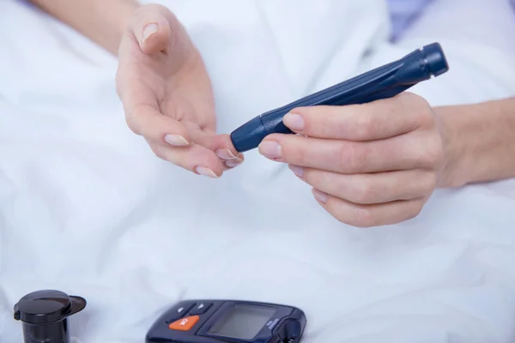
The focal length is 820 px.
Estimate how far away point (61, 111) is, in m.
0.573
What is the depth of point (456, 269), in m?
0.478
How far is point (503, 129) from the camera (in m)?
0.540
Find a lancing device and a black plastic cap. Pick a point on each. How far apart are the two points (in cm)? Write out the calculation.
Lancing device: at (349, 93), depth: about 42.8 cm
Black plastic cap: at (47, 307), depth: about 41.1 cm
Difference in the image plane: about 18.8 cm
Depth difference = 42.8 - 41.1 = 1.7 cm
Total distance = sqrt(difference in the image plane^2 + depth difference^2) = sqrt(18.8^2 + 1.7^2) = 18.9 cm
